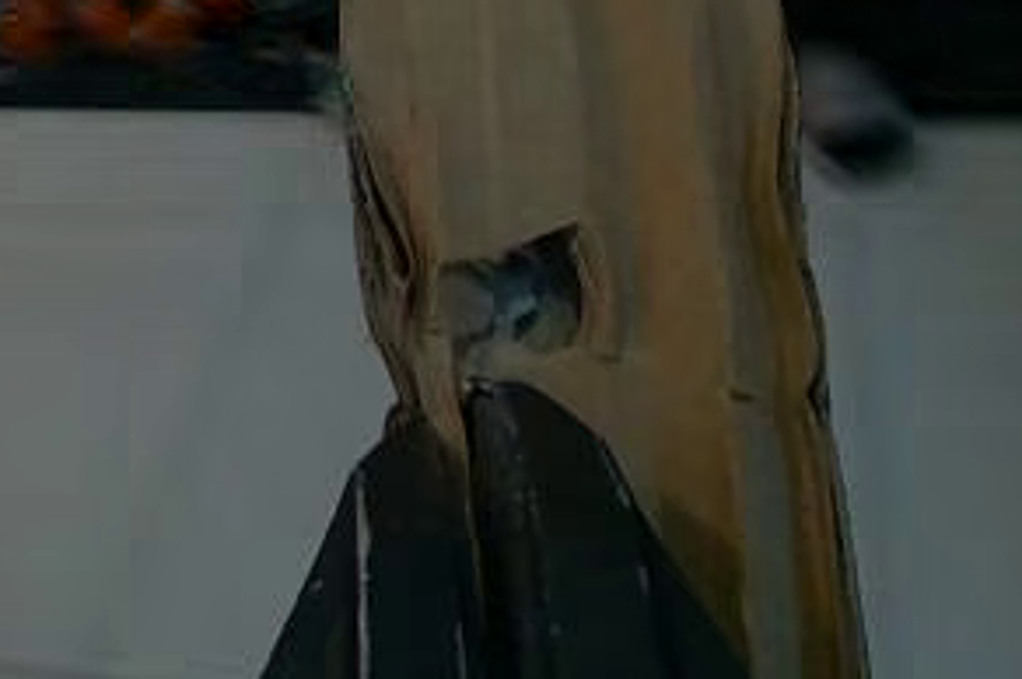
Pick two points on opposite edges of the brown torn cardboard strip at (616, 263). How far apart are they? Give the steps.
True span ~ 4.0 cm
Edges: (364, 300), (804, 237)
Span in the image = sqrt((804 - 364)**2 + (300 - 237)**2) = 444 px
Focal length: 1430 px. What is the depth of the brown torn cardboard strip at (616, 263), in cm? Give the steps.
Distance from the camera = focal length * true span / span in the image = 1430 * 4.0 / 444 = 12.9 cm
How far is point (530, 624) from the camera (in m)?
0.082
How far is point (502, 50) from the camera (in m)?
0.137
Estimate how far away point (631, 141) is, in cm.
12.9
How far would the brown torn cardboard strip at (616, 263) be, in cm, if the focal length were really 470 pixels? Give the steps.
Distance from the camera = focal length * true span / span in the image = 470 * 4.0 / 444 = 4.2 cm
